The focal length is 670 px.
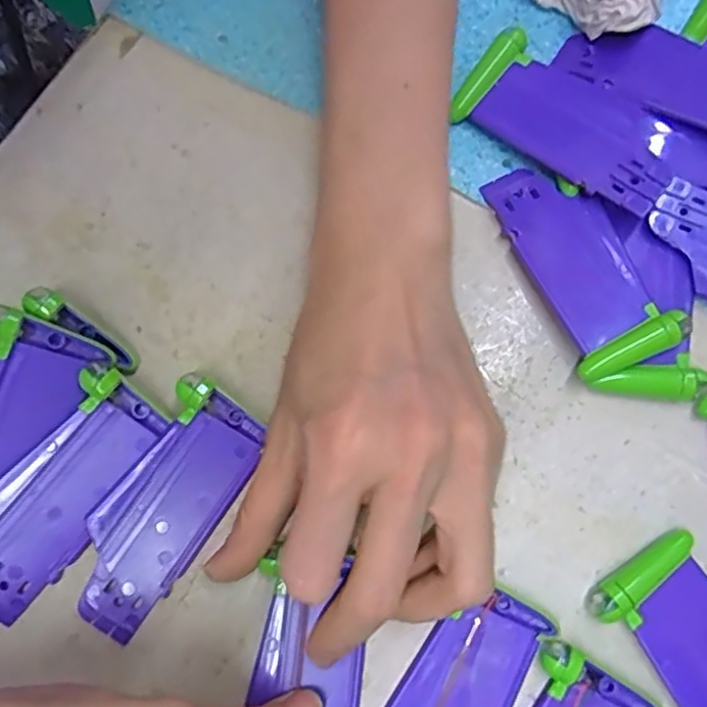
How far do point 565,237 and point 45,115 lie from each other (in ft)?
0.71

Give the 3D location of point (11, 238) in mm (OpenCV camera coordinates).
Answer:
(-136, -45, 271)

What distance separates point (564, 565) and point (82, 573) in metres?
0.17

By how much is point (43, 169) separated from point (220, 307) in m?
0.09

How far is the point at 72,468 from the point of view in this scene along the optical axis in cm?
23.9

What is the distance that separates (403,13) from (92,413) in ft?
0.58

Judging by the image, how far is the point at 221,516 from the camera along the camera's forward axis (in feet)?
0.79

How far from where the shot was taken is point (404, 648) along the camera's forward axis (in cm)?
23.2

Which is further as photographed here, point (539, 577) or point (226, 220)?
point (226, 220)

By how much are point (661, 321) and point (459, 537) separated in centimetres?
11.4

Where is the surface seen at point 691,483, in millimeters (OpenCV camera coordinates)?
(125, 48, 243)

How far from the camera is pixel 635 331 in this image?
0.795ft

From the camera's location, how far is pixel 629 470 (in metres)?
0.24

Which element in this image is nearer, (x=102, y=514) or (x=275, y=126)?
(x=102, y=514)

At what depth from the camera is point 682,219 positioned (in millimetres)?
253

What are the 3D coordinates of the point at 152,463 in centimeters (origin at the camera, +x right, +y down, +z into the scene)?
(-7.3, 4.0, 24.2)

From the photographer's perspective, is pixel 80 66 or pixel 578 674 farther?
pixel 80 66

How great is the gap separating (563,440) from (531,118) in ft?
0.42

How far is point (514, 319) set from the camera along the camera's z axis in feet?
0.85

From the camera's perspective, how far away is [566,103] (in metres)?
0.27

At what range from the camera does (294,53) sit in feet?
0.94

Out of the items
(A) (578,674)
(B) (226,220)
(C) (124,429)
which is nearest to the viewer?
(A) (578,674)

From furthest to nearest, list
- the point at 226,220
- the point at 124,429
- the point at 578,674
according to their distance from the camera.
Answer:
the point at 226,220 → the point at 124,429 → the point at 578,674
